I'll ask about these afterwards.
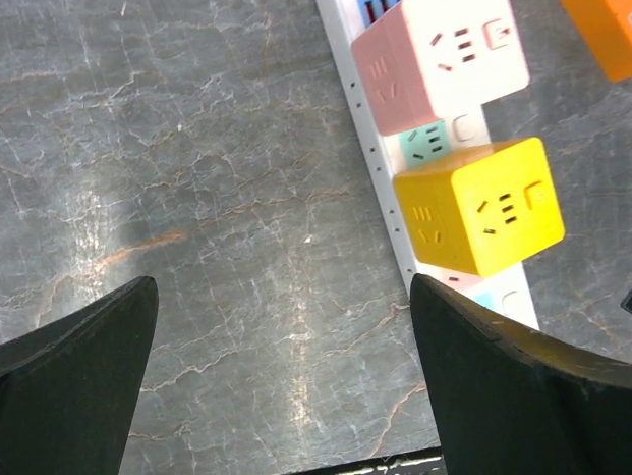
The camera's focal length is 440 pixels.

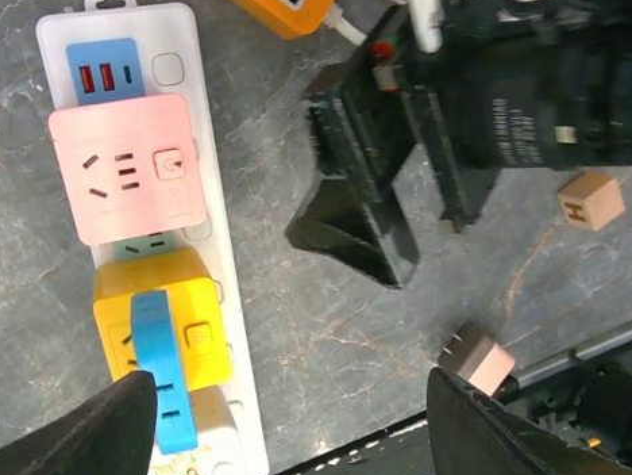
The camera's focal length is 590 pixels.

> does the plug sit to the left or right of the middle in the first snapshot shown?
right
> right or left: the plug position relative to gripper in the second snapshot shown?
left
